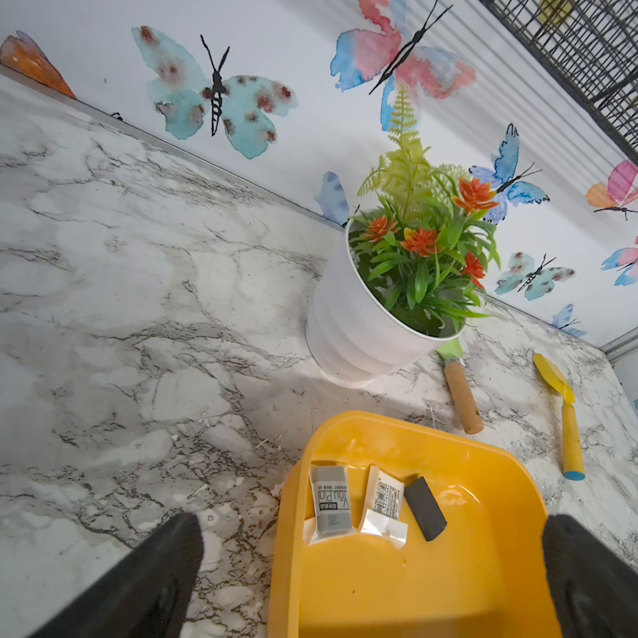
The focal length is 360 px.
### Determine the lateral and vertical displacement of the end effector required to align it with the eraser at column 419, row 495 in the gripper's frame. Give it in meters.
right by 0.045, down by 0.185

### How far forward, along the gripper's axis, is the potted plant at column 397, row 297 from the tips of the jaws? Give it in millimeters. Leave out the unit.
195

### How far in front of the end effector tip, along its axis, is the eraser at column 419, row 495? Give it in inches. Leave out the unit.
6.3

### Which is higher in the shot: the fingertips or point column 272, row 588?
the fingertips

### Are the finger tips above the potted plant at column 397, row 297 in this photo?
no

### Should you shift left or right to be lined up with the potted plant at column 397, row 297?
right

